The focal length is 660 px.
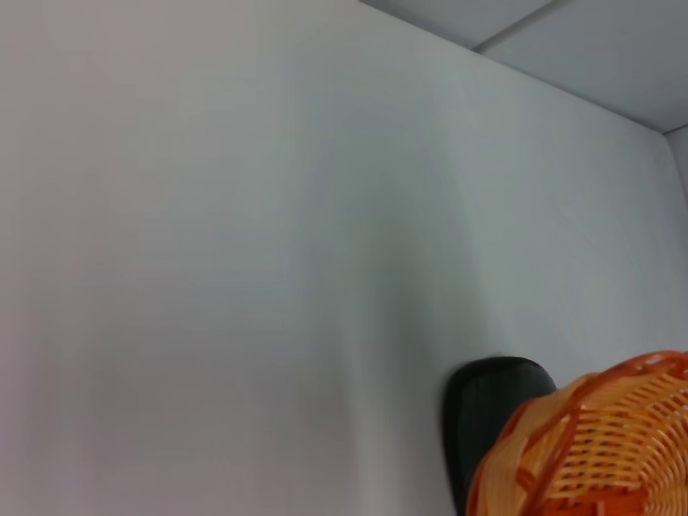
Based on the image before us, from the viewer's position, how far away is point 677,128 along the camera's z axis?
0.666 meters

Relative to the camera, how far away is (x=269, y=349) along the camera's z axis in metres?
0.296

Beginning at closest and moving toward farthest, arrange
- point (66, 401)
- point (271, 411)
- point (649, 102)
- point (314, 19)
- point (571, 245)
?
point (66, 401), point (271, 411), point (314, 19), point (571, 245), point (649, 102)

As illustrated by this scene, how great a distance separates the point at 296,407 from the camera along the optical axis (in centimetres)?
29.9

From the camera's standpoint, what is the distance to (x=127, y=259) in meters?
0.263

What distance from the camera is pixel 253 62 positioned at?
32.2 centimetres

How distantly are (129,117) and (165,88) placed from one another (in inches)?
0.92

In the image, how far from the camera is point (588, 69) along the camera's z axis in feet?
1.715

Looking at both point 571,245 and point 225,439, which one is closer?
point 225,439

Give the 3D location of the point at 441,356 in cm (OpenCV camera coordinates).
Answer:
(5.5, 5.1, 36.7)

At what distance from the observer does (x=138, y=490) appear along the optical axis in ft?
0.817

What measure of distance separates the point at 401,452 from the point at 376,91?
19.8cm

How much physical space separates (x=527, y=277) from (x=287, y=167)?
0.642 feet

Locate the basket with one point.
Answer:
(602, 446)

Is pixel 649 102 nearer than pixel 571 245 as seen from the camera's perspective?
No

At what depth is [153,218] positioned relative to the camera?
0.273m

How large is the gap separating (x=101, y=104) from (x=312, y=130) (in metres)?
0.107

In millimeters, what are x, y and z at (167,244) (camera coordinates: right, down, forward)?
(-73, -9, 275)
